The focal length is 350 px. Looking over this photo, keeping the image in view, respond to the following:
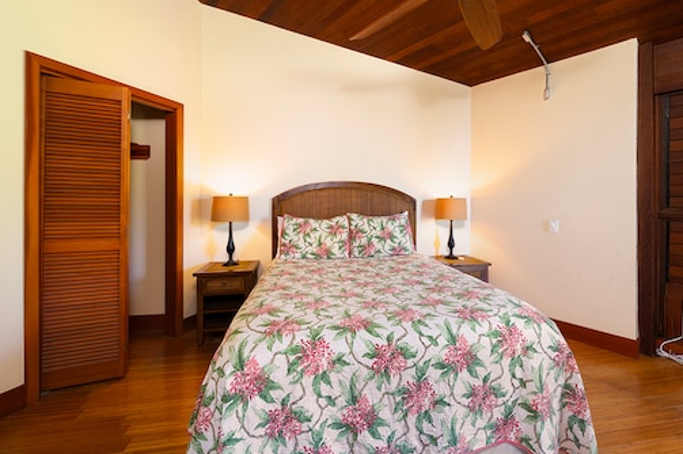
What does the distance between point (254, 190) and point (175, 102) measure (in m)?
1.04

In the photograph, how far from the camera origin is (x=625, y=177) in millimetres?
2668

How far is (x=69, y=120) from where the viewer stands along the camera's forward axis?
2330 mm

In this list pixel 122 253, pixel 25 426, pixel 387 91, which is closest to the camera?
pixel 25 426

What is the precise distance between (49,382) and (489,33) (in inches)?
135

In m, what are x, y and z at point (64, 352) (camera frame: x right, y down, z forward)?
(-1.76, 0.79, 2.43)

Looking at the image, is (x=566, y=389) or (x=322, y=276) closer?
(x=566, y=389)

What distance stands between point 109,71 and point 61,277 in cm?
145

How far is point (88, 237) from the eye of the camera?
244 cm

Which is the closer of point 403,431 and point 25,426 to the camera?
point 403,431

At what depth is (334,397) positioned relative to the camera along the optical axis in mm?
1399

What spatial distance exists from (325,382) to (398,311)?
17.7 inches

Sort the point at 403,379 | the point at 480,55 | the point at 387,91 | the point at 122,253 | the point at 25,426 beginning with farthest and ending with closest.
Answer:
the point at 387,91, the point at 480,55, the point at 122,253, the point at 25,426, the point at 403,379

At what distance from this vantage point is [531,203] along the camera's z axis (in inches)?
131

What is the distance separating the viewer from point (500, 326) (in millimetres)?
1520

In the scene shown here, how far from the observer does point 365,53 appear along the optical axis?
11.9 ft

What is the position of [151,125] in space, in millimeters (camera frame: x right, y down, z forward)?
(-1802, -983, 3405)

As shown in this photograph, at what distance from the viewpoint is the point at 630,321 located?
8.82ft

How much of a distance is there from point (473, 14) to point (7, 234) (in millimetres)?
2869

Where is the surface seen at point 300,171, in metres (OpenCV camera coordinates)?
(-0.41, -0.58, 3.61)

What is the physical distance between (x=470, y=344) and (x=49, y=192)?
2.63 metres

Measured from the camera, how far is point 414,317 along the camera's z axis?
1555 mm
